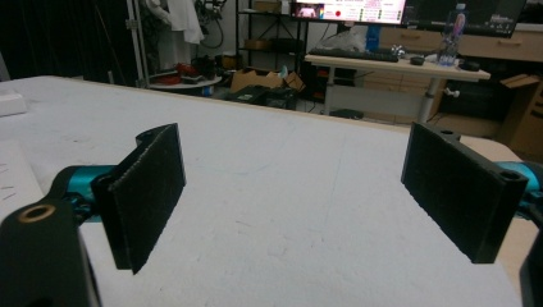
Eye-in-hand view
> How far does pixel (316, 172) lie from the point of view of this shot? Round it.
29 centimetres
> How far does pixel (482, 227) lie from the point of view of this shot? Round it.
7 centimetres
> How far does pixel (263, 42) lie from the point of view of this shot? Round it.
306 centimetres
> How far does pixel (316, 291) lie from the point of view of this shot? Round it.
16 centimetres
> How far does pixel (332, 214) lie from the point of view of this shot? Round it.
23 centimetres
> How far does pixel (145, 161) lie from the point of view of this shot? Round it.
8 centimetres
